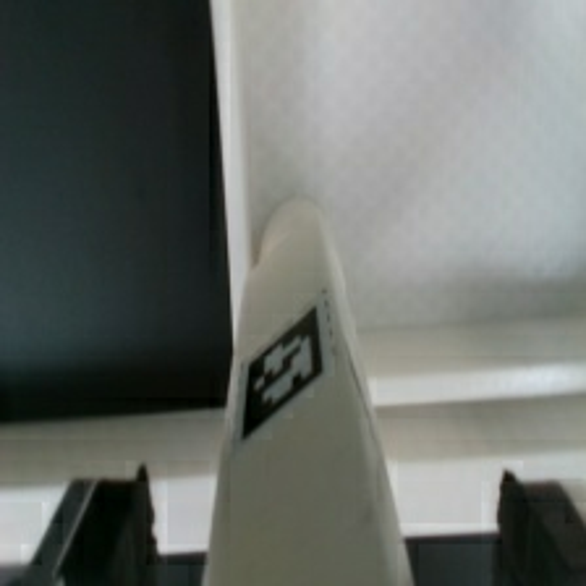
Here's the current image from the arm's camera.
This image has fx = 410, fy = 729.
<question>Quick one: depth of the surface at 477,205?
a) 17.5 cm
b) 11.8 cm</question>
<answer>a</answer>
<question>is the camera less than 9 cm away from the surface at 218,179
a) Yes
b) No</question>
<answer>b</answer>
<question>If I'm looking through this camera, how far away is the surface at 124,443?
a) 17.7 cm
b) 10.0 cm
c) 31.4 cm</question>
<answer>a</answer>
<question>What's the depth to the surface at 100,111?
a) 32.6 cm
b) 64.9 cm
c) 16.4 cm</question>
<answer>c</answer>
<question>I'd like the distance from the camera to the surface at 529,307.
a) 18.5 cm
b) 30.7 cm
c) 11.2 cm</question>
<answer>a</answer>
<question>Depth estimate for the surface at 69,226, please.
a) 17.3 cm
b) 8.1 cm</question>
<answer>a</answer>
